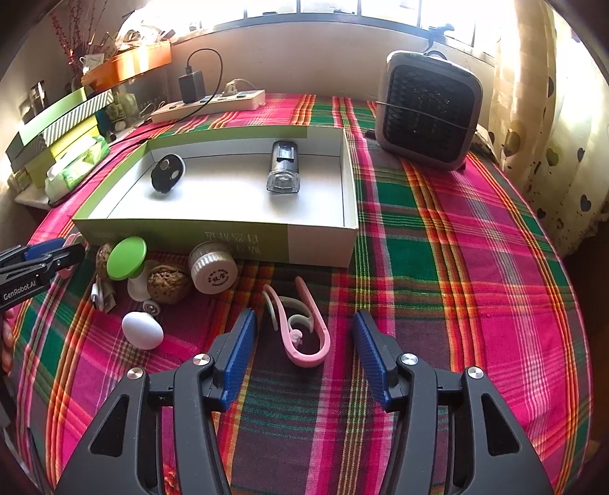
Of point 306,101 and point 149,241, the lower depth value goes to point 149,241.
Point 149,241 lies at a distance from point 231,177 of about 103 millimeters.
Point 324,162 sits 223 millimeters from the camera.
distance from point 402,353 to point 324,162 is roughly 196 millimeters
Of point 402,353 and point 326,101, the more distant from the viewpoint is point 326,101.
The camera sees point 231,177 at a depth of 210 millimeters.
